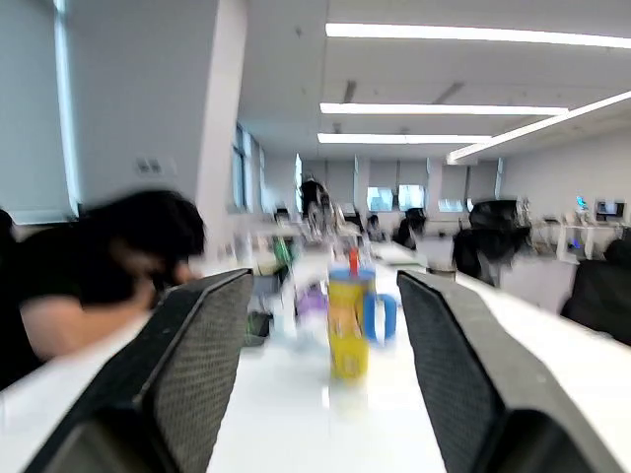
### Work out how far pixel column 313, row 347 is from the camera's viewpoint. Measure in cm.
Approximately 61.7 cm.

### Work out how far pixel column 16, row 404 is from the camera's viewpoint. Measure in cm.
Approximately 45.1 cm.

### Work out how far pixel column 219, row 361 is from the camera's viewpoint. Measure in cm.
Approximately 7.4 cm.

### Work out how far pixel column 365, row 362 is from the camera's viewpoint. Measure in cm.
Approximately 50.8 cm.

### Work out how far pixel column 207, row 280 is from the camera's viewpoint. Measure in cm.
Approximately 8.0 cm.

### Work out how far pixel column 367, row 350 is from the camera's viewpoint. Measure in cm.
Approximately 50.3 cm.

